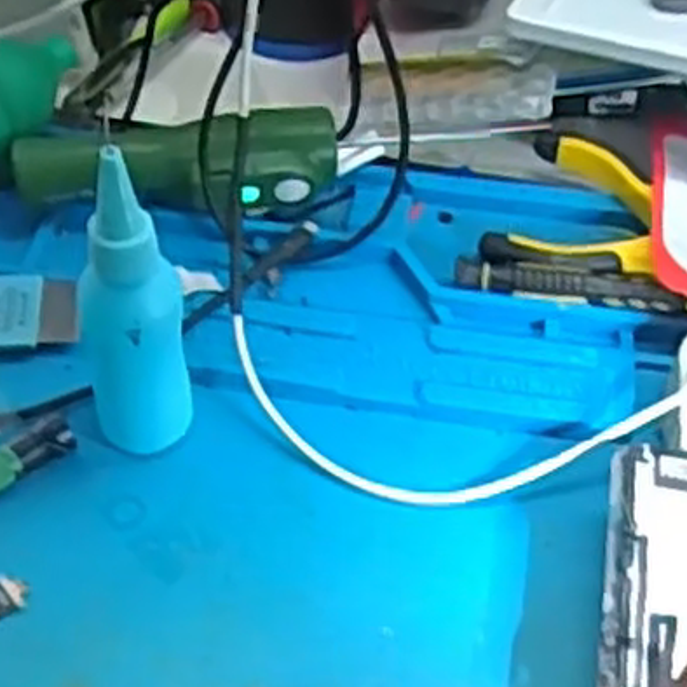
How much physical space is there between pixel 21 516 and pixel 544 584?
7.17 inches

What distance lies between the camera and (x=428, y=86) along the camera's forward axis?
54.8cm

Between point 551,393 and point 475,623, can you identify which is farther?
point 551,393

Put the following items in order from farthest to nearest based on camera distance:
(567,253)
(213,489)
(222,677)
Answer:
1. (567,253)
2. (213,489)
3. (222,677)

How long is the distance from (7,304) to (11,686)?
0.543ft

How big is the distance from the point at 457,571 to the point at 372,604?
0.032 m

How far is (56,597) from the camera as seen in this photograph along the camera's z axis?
0.408m

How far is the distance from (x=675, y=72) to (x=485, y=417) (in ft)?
0.580

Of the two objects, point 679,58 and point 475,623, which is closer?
point 475,623

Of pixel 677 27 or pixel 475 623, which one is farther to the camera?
pixel 677 27

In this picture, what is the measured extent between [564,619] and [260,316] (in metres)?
0.172

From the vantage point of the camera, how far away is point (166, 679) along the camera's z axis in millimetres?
391

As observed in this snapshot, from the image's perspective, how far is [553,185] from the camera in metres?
0.577

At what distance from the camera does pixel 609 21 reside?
54.9 centimetres

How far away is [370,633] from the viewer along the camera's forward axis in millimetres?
405

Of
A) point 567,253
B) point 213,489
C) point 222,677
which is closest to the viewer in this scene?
point 222,677

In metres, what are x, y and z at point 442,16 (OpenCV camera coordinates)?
(0.045, -0.151, 0.585)

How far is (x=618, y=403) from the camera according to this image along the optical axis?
0.471 m

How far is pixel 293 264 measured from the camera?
0.523 meters

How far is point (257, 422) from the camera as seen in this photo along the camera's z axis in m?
0.463

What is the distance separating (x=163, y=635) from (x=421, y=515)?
0.330 feet

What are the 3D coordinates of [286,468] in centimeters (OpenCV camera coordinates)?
(-2.1, 4.6, 45.1)

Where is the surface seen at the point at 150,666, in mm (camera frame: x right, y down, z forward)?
(-62, 105, 393)
